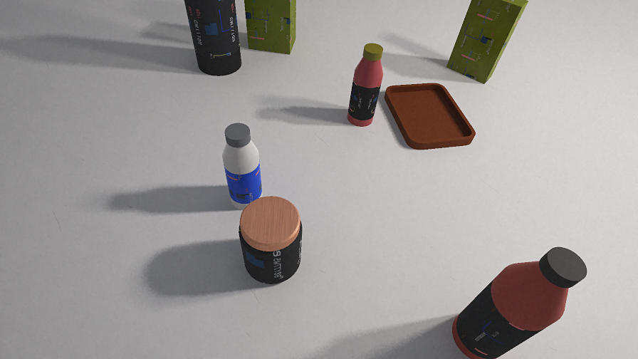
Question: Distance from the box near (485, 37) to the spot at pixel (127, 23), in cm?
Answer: 77.8 cm

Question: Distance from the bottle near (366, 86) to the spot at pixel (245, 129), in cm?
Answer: 24.2 cm

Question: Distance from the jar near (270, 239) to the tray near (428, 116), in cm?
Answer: 43.2 cm

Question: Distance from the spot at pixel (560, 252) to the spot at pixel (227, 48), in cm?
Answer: 62.4 cm

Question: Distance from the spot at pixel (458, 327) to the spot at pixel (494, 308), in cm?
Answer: 8.5 cm

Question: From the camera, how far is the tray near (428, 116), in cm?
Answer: 68.5 cm

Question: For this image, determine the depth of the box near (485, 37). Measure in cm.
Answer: 71.5 cm

